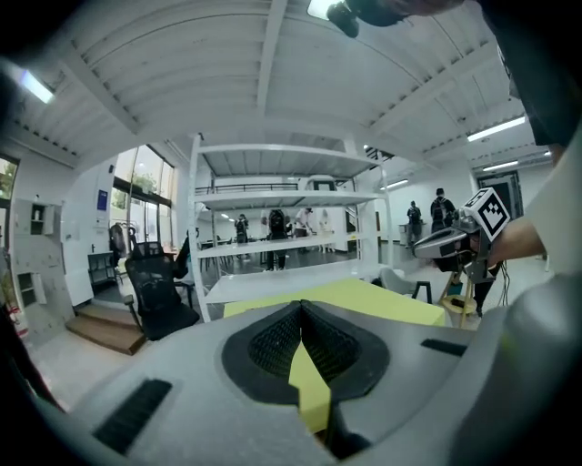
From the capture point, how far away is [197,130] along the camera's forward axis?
1.451 meters

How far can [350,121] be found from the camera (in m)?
1.826

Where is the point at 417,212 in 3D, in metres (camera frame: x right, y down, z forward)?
(3.982, -0.695, 3.598)

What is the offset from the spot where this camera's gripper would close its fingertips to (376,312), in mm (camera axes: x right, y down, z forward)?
(320, 264, 355)

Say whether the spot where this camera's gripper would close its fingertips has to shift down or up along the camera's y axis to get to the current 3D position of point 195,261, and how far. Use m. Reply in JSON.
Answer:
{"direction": "down", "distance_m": 0.150}

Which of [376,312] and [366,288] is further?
[366,288]

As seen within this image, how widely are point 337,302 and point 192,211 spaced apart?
110.9 cm

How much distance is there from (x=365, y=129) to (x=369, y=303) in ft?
8.747

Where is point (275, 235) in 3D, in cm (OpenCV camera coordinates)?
(-32.5, 2.4, 231.3)

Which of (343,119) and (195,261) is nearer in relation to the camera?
(195,261)

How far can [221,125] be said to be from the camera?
4.894ft

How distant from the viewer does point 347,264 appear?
5.672 ft

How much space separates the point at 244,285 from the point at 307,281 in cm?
59.3

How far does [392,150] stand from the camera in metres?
2.130

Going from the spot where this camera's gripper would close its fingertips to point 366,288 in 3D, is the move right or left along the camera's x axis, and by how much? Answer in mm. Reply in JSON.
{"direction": "right", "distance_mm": 387}

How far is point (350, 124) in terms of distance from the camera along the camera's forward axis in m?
1.827

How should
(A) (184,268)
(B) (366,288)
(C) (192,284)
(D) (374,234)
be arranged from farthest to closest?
(A) (184,268)
(D) (374,234)
(C) (192,284)
(B) (366,288)

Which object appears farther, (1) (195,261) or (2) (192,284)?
(2) (192,284)

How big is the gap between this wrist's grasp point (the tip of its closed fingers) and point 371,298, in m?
0.649

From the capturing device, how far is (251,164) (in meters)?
1.309

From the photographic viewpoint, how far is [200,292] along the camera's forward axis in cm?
87.7

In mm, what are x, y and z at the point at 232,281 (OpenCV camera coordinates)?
(-640, 488, 1294)

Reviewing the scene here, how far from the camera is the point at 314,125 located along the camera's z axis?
1679 mm

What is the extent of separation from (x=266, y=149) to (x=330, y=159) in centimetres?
68.0

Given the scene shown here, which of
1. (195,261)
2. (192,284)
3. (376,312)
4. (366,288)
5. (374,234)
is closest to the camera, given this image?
(376,312)

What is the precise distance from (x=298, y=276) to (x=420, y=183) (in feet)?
16.644

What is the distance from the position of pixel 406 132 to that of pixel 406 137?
0.659 ft
